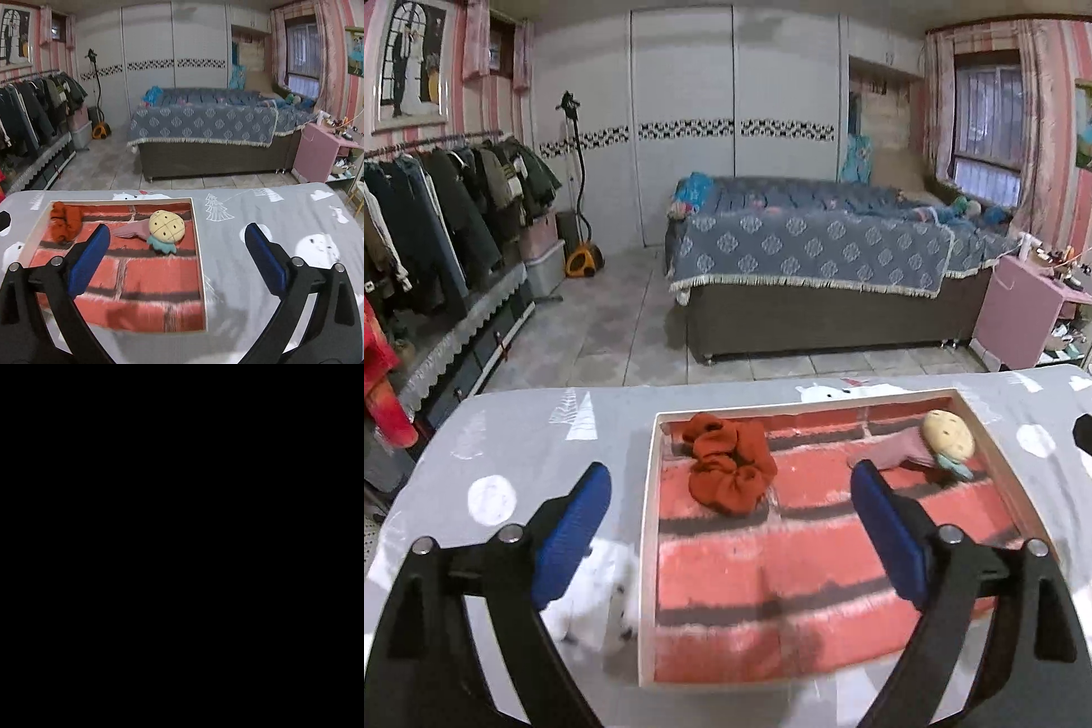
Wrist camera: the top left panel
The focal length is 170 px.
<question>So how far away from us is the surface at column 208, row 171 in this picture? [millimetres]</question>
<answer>1666 mm</answer>
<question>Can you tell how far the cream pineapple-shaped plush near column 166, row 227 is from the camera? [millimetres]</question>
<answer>268 mm</answer>
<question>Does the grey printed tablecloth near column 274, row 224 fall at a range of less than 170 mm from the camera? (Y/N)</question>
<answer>N</answer>
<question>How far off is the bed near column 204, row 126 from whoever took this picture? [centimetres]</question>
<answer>139 cm</answer>
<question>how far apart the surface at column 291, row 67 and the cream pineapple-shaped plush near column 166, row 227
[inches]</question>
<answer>146 in</answer>
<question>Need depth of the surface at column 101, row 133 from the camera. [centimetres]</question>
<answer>278 cm</answer>
